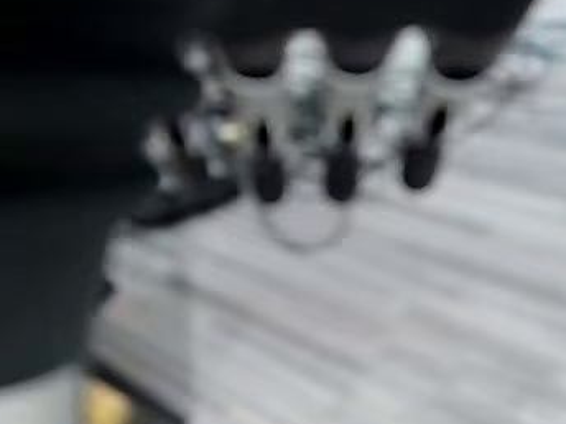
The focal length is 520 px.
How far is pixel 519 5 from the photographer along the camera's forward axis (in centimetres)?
10.9

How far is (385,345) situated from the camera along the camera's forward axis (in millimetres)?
717

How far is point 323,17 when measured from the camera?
0.111 m

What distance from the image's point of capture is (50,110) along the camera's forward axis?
7.3cm

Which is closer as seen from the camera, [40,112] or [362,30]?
[40,112]

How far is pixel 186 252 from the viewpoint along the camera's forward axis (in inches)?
39.46

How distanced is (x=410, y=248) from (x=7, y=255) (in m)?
0.785

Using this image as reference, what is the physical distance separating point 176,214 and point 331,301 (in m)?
0.434

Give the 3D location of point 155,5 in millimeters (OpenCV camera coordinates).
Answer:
(-16, -26, 74)

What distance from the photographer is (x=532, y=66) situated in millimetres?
1036

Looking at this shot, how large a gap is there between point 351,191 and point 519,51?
3.409 ft

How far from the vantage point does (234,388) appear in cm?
75.1

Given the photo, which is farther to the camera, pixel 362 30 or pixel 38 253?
pixel 362 30

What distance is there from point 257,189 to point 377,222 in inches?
28.20

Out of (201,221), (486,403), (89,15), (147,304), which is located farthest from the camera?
(201,221)

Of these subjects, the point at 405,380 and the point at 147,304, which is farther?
the point at 147,304

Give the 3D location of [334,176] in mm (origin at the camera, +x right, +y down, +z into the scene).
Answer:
(19, -13, 194)

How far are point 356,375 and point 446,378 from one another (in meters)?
0.124

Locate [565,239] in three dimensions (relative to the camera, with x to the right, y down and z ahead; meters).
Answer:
(0.415, 0.039, 0.744)

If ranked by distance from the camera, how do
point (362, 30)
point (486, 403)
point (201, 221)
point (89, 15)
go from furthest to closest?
point (201, 221)
point (486, 403)
point (362, 30)
point (89, 15)

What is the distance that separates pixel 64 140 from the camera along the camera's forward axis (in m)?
0.077

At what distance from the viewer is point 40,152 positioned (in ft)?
0.252
